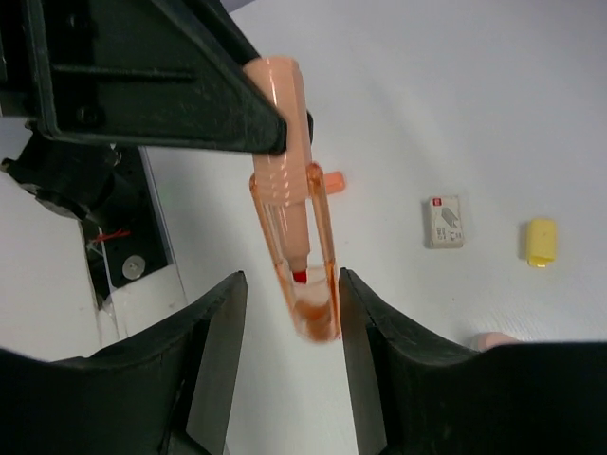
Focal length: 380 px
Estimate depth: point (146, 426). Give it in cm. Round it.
about 6 cm

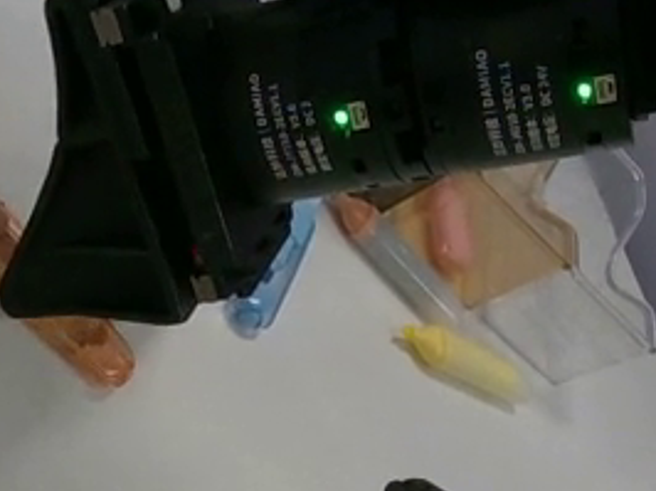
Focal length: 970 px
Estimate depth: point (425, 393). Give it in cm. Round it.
about 50 cm

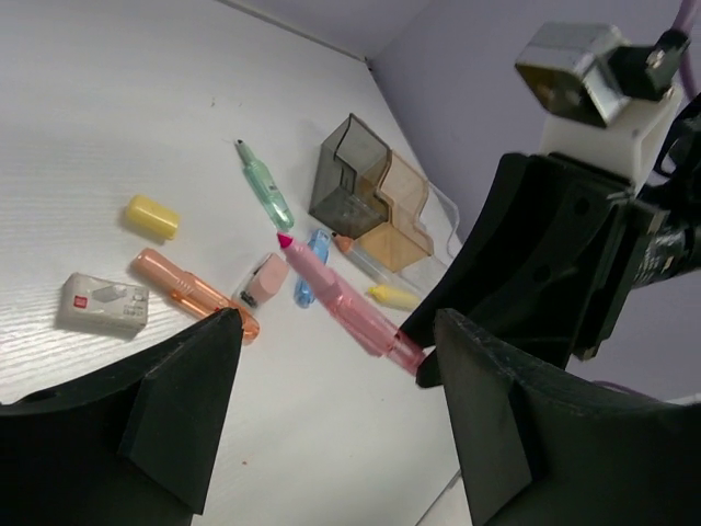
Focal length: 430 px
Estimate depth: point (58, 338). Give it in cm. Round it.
about 28 cm

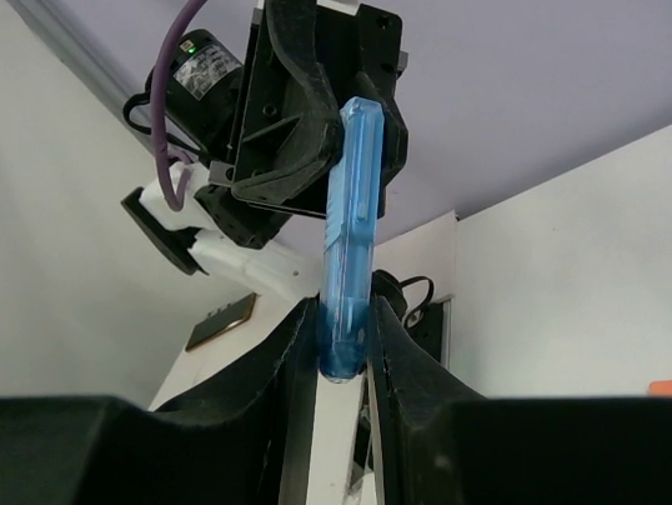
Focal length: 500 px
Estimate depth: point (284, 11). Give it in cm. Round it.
about 21 cm

